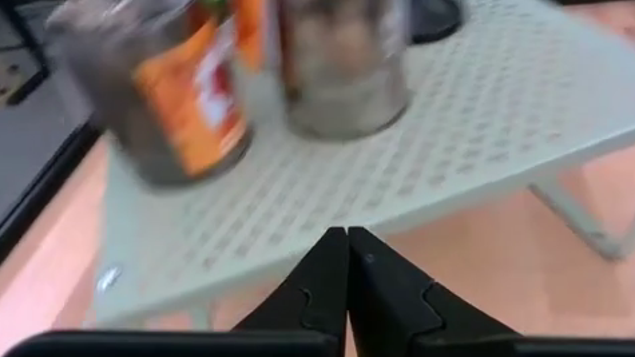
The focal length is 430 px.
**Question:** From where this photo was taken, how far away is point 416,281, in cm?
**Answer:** ~7.6cm

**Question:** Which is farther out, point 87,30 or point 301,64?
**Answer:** point 301,64

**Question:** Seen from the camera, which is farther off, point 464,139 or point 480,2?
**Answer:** point 480,2

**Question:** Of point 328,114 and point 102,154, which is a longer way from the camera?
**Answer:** point 102,154

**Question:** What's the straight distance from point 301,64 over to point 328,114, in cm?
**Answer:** ~3.1cm

